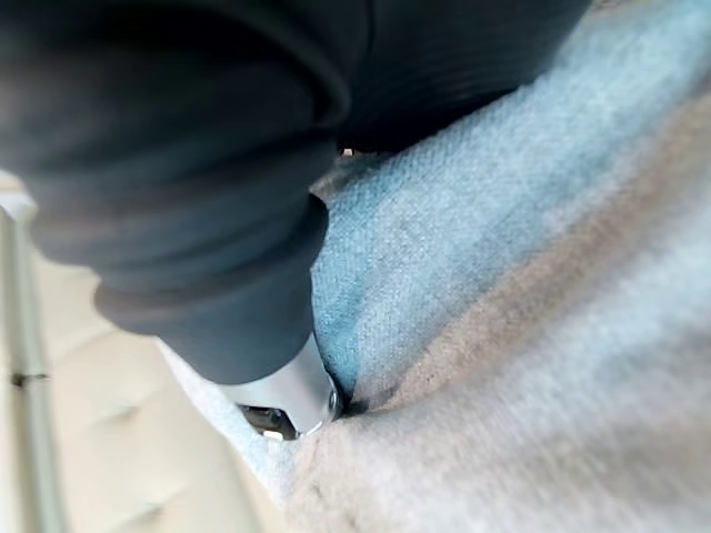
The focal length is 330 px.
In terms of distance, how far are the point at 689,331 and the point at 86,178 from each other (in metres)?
0.136

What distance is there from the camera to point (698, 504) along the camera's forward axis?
0.093 meters

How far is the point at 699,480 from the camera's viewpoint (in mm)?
75

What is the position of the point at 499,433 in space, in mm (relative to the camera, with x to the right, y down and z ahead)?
(37, 38, 84)

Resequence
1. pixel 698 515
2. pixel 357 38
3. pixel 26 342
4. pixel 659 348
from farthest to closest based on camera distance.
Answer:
1. pixel 26 342
2. pixel 698 515
3. pixel 659 348
4. pixel 357 38

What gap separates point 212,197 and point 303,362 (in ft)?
0.213

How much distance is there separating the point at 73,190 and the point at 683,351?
128 millimetres

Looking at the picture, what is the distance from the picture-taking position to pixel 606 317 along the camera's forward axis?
9.6 cm

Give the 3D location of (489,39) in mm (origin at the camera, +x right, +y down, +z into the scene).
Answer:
(30, -52, 72)

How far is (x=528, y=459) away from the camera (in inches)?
3.12

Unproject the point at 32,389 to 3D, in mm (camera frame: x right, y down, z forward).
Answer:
(-768, 265, 807)

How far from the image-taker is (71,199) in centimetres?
6.5

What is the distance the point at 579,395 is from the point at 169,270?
0.098 metres

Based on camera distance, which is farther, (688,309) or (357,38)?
(688,309)

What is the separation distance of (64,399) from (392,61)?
1060 millimetres

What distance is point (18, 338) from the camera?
846mm

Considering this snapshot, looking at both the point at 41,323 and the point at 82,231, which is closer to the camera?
the point at 82,231

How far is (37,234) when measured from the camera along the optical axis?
7.5 cm

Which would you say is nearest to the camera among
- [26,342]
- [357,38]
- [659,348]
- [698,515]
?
[357,38]

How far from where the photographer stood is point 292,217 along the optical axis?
8.1 cm

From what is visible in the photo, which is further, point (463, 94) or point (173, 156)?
point (463, 94)

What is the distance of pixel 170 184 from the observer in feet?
0.206

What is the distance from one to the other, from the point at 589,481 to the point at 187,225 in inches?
4.43
